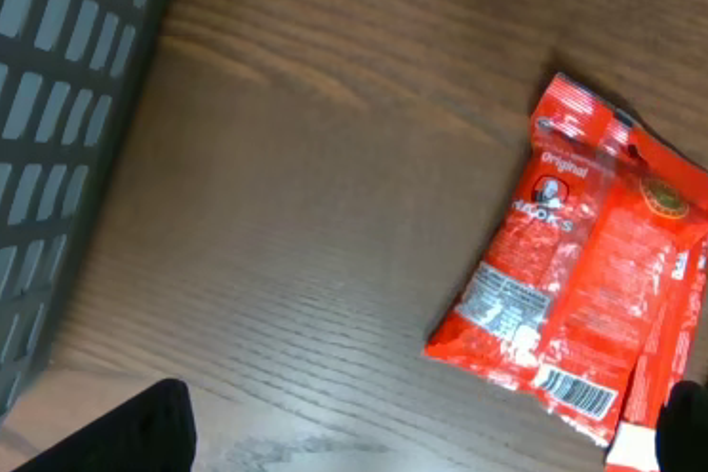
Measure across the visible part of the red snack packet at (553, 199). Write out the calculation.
Actual span ≈ 15.8 cm
Edge pixels: (475, 371), (598, 101)
Span in pixels = sqrt((598 - 475)^2 + (371 - 101)^2) = 297 px
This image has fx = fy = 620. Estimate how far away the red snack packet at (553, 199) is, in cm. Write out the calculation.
Depth = focal length * actual span / span in pixels = 620 * 15.8 / 297 = 33.0 cm
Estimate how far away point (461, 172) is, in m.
0.35
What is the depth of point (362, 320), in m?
0.35
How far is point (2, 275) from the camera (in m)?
0.26
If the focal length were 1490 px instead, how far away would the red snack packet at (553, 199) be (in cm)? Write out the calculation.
Depth = focal length * actual span / span in pixels = 1490 * 15.8 / 297 = 79.3 cm
